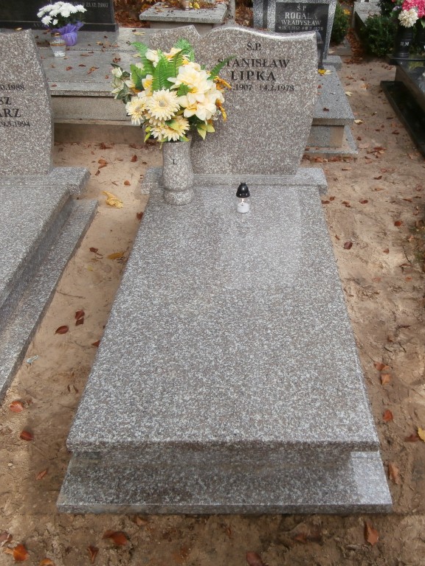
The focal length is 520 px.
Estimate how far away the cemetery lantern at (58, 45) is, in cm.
422.2
